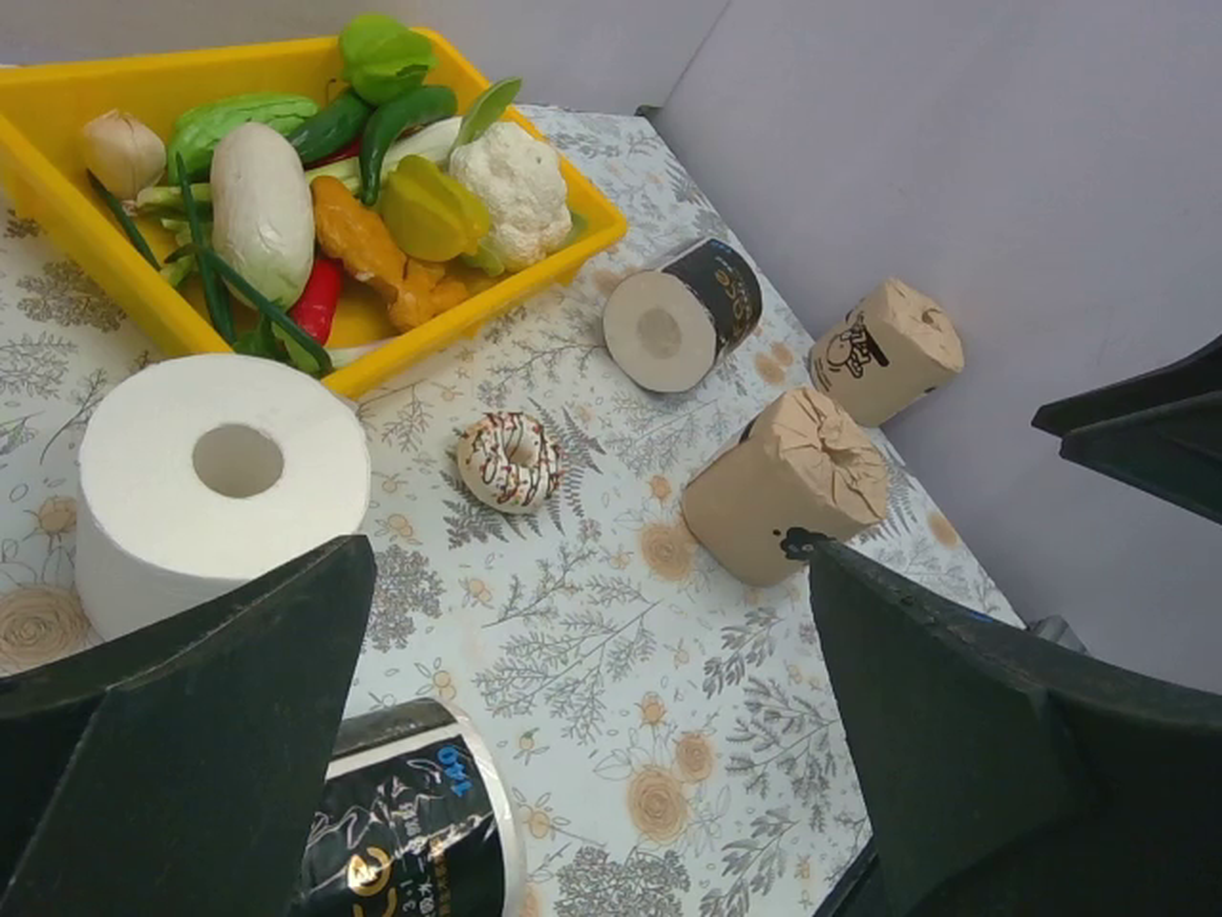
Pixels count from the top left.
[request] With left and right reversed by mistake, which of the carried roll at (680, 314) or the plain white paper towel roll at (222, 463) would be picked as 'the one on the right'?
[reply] the plain white paper towel roll
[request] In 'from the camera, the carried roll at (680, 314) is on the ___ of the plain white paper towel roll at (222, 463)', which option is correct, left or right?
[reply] right
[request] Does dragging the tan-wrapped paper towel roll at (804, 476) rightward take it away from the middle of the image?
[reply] yes
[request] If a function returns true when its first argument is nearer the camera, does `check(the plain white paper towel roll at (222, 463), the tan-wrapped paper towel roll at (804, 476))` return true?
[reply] yes
